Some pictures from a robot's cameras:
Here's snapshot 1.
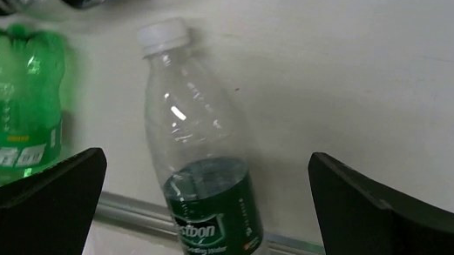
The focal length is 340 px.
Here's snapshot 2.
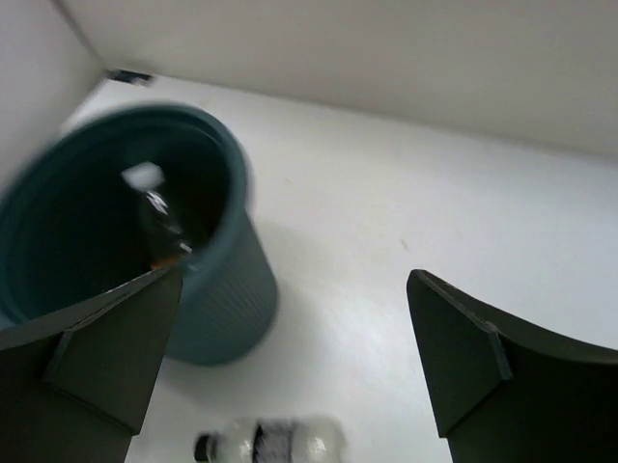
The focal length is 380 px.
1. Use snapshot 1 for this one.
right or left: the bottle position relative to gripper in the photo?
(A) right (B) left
(B)
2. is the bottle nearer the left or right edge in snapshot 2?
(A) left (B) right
(A)
